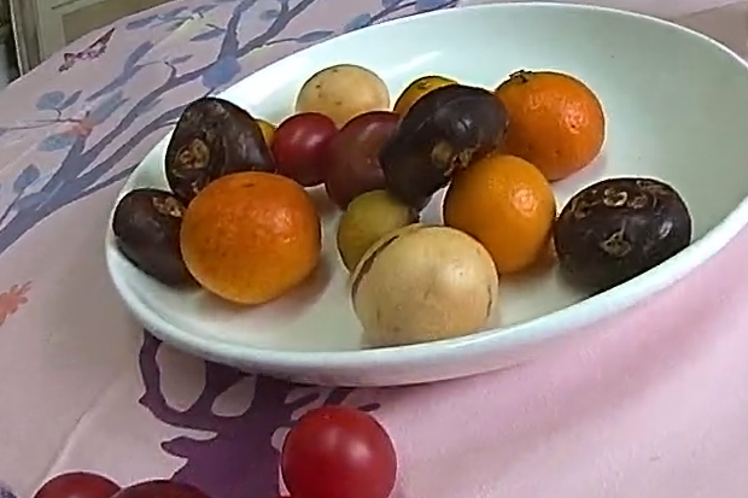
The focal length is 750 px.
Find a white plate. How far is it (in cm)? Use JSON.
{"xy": [691, 119], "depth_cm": 28.1}
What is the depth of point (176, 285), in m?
0.25
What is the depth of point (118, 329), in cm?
26.5
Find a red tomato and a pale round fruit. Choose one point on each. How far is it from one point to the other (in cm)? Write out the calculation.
Red tomato: pixel (335, 462), depth ≈ 17.4 cm
Pale round fruit: pixel (422, 282), depth ≈ 19.9 cm
Offset across the image ≈ 4.8 cm
Depth offset = 19.9 - 17.4 = 2.5 cm
Distance = √(offset across the image² + depth offset²) = √(4.8² + 2.5²) = 5.4 cm
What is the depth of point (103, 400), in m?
0.24
